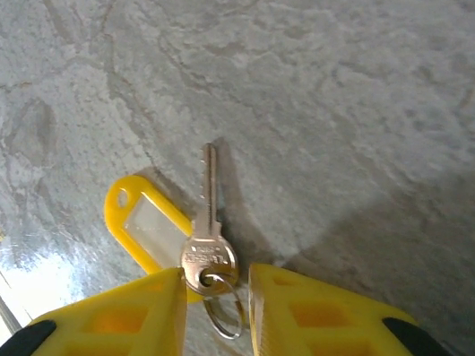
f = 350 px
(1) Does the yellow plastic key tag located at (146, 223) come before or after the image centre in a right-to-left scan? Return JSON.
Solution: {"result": "after"}
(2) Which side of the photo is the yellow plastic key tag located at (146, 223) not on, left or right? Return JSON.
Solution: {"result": "right"}
